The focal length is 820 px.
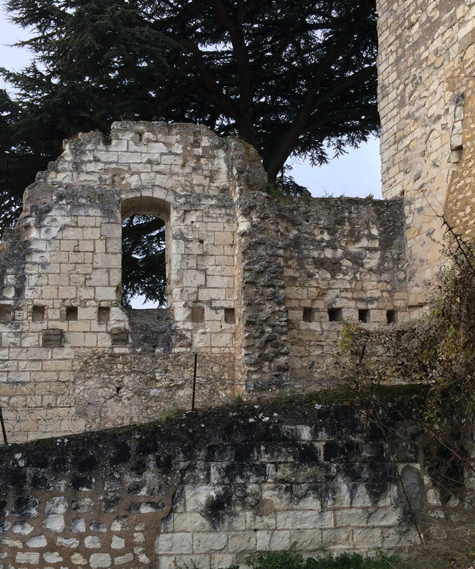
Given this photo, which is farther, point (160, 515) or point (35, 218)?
point (35, 218)

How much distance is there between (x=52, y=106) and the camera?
14.5 metres

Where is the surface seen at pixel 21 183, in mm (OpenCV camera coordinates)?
(-4055, -1891, 15210)

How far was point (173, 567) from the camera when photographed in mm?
5766

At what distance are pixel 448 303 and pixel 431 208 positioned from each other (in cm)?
385

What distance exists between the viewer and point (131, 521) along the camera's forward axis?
5.77 m

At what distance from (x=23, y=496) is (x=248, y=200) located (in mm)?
6111

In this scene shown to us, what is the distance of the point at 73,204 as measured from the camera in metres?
10.8

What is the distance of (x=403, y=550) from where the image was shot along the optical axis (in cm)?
600

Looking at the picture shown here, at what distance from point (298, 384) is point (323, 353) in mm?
704

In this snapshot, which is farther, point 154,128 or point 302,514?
point 154,128

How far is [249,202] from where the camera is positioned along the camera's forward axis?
10957 mm

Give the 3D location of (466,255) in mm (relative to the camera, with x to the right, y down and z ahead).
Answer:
(1365, -172, 4914)

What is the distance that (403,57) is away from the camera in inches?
460

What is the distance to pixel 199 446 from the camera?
592 cm

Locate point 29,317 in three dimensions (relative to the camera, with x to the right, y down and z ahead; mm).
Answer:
(-2656, 417, 10363)

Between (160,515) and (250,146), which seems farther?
(250,146)

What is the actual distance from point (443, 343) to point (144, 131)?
232 inches

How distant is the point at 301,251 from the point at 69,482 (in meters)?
6.20

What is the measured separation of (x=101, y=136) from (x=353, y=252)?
12.6ft

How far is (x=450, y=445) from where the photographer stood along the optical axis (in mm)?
5953
